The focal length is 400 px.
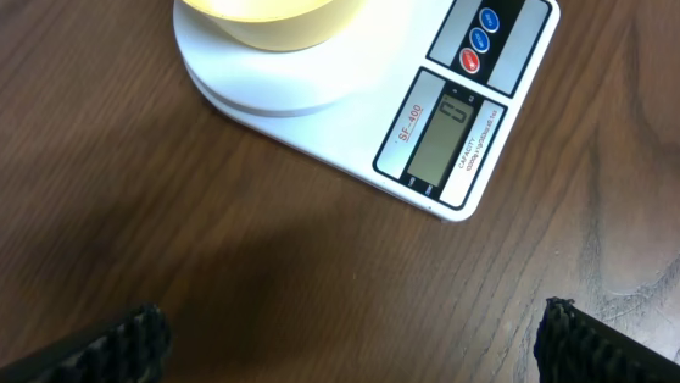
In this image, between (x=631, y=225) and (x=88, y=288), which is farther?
(x=88, y=288)

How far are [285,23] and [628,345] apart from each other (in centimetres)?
17.1

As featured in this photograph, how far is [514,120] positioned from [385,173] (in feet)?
0.289

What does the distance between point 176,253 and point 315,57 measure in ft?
0.471

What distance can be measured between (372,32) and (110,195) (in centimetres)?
19.4

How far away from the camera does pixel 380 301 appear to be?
0.223 metres

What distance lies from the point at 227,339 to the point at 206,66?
0.157 m

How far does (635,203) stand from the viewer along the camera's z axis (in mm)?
215

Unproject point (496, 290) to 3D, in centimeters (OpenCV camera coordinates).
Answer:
(8.7, 5.5, 21.6)

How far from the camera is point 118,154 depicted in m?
0.266

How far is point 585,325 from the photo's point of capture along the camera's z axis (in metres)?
0.081

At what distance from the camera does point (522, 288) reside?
214 millimetres

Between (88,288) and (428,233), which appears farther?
(88,288)

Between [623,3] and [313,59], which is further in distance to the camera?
[623,3]

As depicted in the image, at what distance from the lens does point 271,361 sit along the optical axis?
22.5 centimetres

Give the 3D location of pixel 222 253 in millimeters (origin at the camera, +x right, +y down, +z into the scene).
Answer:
(-71, 37, 242)

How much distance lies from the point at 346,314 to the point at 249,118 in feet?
0.413

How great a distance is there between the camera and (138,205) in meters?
0.256

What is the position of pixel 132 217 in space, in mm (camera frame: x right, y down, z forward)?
(-131, 17, 255)

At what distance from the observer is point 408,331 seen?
0.218 meters

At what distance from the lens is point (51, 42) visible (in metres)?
0.292
